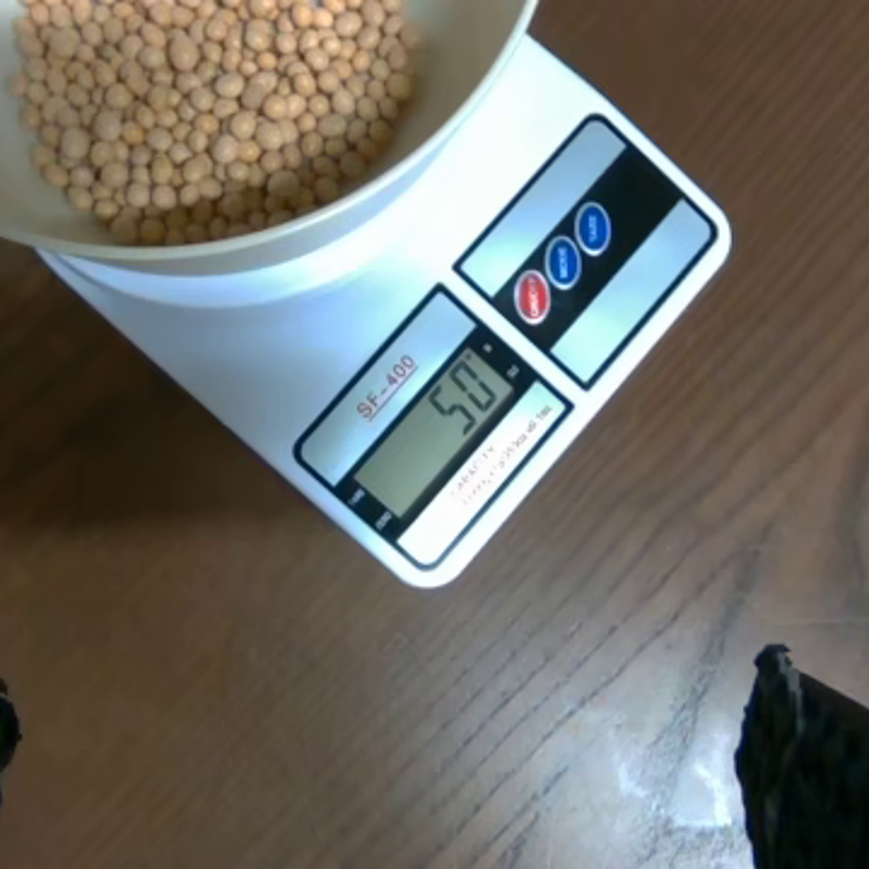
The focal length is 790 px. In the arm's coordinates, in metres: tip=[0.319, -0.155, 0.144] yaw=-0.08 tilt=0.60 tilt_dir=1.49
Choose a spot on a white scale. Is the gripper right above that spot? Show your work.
White scale: at (411, 385)
Where the gripper would land: (380, 610)
Offset right in the picture ≈ 0.010 m
Offset up in the picture ≈ 0.068 m
Picture right, in the arm's axes = (cos(yaw), sin(yaw)) = (cos(-0.08), sin(-0.08)) = (0.997, -0.080)
Picture up, in the arm's axes = (-sin(yaw), cos(yaw)) = (0.080, 0.997)
Move = offset right × picture right + offset up × picture up = 0.010 × (0.997, -0.080) + 0.068 × (0.080, 0.997) = (0.015, 0.067) m
Goal = tip + move = (0.319, -0.155) + (0.015, 0.067) = (0.334, -0.088) m
Length of the move = √(0.015² + 0.067²) = 0.069 m
Lined up (within 0.02 m)? 0.069 ≥ 0.02, so no
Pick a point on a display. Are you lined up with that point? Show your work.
Display: at (450, 418)
Where the gripper would land: (380, 610)
Offset right in the picture ≈ 0.021 m
Offset up in the picture ≈ 0.059 m
Picture right, in the arm's axes = (cos(yaw), sin(yaw)) = (cos(-0.08), sin(-0.08)) = (0.997, -0.080)
Picture up, in the arm's axes = (-sin(yaw), cos(yaw)) = (0.080, 0.997)
Move = offset right × picture right + offset up × picture up = 0.021 × (0.997, -0.080) + 0.059 × (0.080, 0.997) = (0.026, 0.057) m
Goal = tip + move = (0.319, -0.155) + (0.026, 0.057) = (0.345, -0.098) m
Length of the move = √(0.026² + 0.057²) = 0.063 m
Lined up (within 0.02 m)? 0.063 ≥ 0.02, so no
